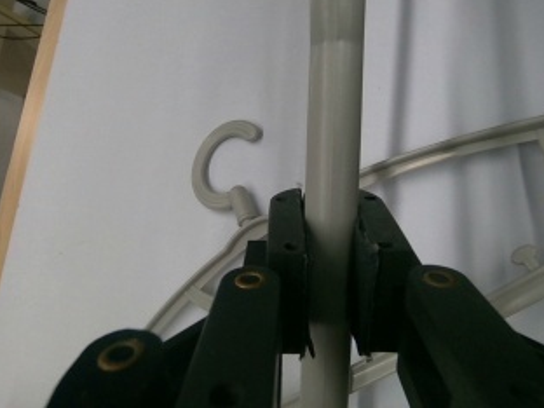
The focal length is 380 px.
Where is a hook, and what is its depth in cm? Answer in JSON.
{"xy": [236, 199], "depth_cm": 24.1}
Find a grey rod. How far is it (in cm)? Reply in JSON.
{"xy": [326, 201], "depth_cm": 9.1}
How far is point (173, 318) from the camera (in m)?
0.254
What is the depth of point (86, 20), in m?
0.417
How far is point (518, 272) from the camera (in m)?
0.165
